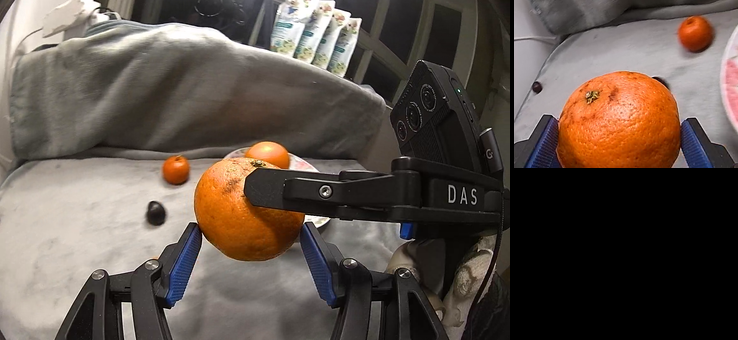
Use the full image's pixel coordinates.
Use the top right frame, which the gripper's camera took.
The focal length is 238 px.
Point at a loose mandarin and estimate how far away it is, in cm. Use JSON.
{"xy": [695, 34], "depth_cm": 24.9}
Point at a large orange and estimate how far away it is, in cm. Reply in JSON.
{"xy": [619, 133], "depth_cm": 10.2}
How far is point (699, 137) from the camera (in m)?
0.096
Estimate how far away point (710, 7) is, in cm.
29.4
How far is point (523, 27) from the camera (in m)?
0.506
